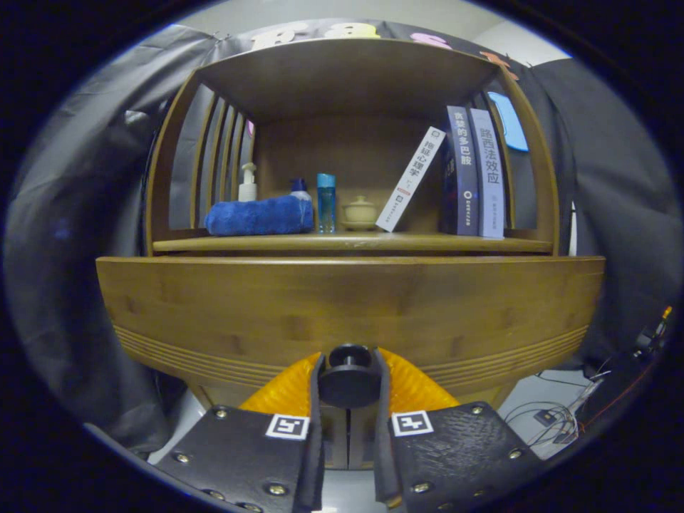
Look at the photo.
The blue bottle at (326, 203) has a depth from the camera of 50.1cm.
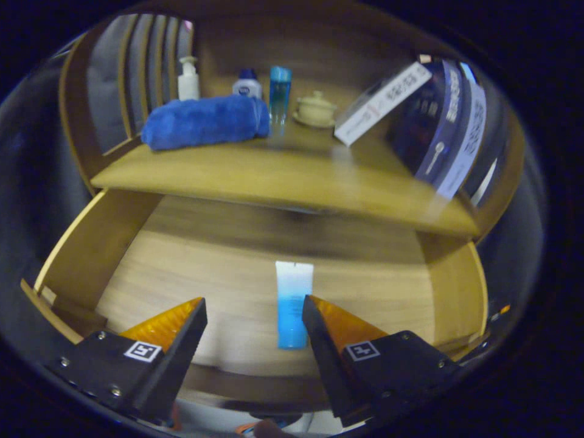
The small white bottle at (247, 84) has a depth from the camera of 33.3cm.
